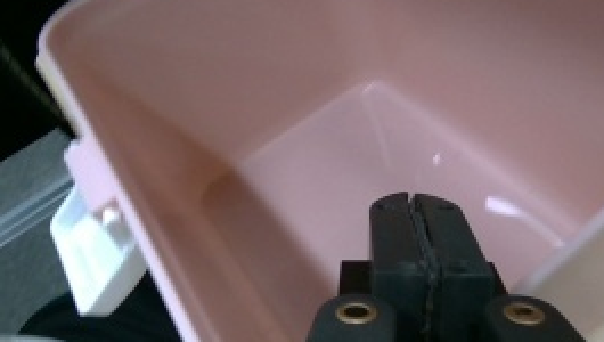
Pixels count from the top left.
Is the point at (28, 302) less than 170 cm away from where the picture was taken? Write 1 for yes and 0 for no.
1
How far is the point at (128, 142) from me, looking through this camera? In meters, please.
0.257 m
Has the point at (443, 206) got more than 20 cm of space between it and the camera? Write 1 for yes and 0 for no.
0
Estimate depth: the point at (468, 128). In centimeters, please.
27.5 cm
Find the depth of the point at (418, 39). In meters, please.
0.274 m
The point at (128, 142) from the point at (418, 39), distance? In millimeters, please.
161 mm
